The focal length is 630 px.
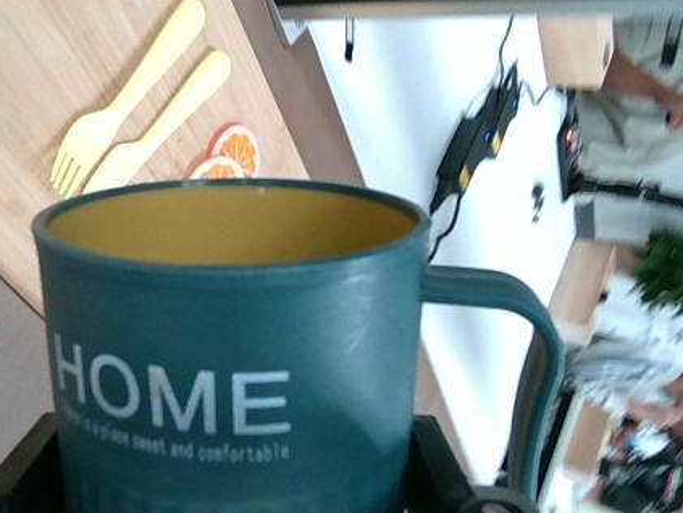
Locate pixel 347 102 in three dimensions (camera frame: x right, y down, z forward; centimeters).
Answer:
(0.6, -15.4, 62.2)

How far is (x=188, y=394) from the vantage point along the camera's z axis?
0.10 metres

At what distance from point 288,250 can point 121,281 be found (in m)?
0.07

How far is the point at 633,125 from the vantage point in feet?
5.20

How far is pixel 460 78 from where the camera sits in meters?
0.86

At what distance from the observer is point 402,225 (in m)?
0.13

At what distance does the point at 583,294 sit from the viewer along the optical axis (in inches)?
62.16

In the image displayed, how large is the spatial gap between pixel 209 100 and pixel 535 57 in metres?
0.86

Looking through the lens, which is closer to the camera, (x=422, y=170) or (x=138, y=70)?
(x=138, y=70)

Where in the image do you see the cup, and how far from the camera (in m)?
[226, 344], 0.096 m

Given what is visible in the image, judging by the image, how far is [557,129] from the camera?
4.393ft

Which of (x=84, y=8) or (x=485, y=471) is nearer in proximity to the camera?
(x=84, y=8)

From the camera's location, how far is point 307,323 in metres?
0.10

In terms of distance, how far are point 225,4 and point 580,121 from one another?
1175 mm

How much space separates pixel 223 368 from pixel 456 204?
0.84 meters

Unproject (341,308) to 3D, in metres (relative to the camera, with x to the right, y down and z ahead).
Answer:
(0.000, 0.008, 0.101)

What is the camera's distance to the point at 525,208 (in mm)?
1246

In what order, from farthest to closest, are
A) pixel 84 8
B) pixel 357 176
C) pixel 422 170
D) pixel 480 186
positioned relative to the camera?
pixel 480 186 > pixel 422 170 > pixel 357 176 > pixel 84 8
